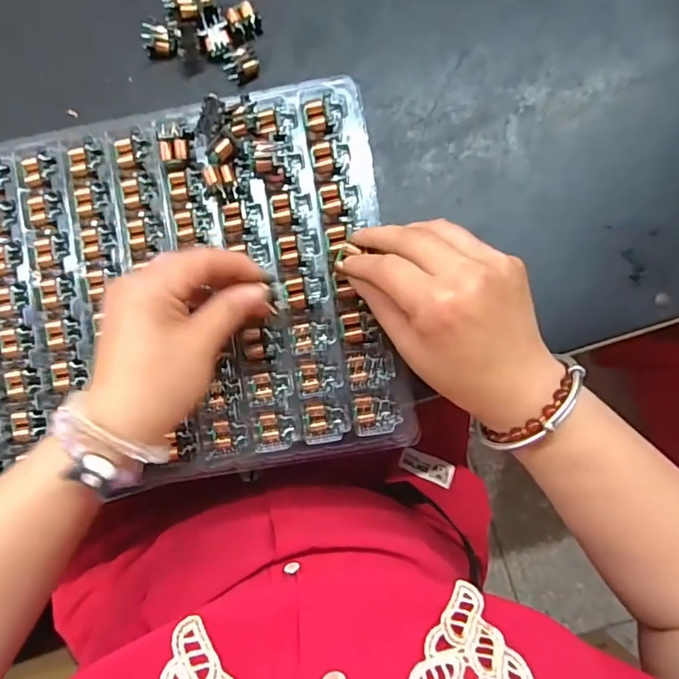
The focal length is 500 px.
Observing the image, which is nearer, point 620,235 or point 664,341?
point 620,235

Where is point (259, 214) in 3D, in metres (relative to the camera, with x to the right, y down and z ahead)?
(-0.054, -0.080, 0.326)

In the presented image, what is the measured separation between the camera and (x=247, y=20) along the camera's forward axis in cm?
35.7

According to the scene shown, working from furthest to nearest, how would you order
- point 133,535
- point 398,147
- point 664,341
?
point 664,341 > point 133,535 > point 398,147

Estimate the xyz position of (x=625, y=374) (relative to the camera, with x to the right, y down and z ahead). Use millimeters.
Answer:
(517, 69, 987)

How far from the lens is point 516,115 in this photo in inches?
14.68

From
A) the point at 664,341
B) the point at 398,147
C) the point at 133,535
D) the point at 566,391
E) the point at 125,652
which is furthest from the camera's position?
the point at 664,341

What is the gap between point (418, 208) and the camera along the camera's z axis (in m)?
0.361

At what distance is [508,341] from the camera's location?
0.258 meters

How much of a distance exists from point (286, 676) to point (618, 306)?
1.015 ft

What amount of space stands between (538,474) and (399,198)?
0.200m

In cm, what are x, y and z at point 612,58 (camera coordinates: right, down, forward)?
(18.3, -19.1, 38.3)

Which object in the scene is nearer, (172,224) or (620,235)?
(172,224)

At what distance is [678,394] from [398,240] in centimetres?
82.5

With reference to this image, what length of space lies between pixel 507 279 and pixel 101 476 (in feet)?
0.701

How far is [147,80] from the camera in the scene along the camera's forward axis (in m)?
0.360

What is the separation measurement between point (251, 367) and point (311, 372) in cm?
4.0

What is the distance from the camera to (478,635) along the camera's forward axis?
0.217 m

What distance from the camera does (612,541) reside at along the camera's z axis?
0.952ft

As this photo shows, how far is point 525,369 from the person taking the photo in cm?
26.6

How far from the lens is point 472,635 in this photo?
0.712 ft

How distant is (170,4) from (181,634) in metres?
0.389

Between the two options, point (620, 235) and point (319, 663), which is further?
point (620, 235)
